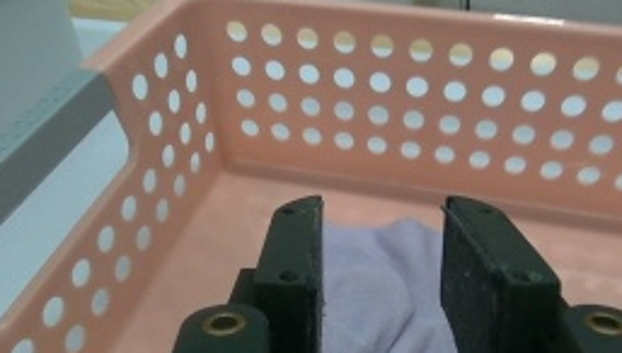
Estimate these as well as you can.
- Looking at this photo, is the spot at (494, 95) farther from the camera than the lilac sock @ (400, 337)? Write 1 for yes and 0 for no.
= 1
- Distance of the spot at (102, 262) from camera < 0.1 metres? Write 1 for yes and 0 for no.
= 0
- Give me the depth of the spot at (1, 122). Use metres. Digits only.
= 0.249
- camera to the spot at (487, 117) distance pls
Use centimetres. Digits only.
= 21.0
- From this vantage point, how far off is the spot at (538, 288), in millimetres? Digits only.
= 71
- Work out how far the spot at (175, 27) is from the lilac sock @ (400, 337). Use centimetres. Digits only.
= 14.2
